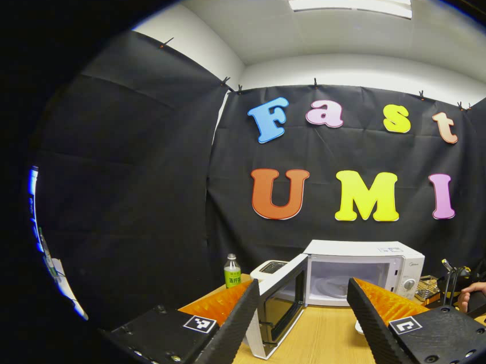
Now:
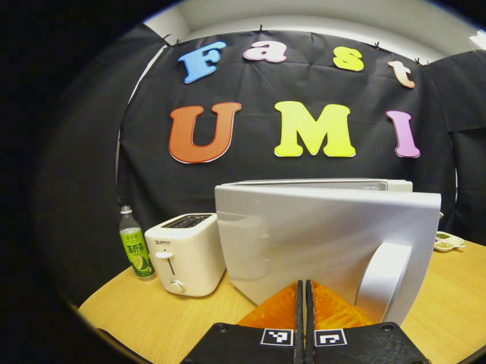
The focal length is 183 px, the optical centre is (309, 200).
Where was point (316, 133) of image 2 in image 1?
[368, 201]
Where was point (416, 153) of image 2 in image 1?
[451, 214]
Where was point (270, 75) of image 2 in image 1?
[330, 142]
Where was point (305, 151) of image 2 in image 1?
[359, 217]
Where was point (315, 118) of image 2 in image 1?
[368, 187]
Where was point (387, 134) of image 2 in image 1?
[427, 198]
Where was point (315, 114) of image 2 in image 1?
[368, 183]
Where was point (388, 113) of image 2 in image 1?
[430, 177]
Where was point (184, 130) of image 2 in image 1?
[264, 190]
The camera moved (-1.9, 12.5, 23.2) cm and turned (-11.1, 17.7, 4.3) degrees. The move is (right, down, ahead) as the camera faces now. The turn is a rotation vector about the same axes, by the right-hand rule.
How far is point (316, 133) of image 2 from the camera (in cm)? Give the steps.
In image 1: (368, 201)
Lens distortion: too large to triangulate
Estimated depth ≈ 72.8 cm
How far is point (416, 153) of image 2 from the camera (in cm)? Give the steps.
In image 1: (451, 214)
Lens distortion: too large to triangulate
Estimated depth ≈ 80.4 cm
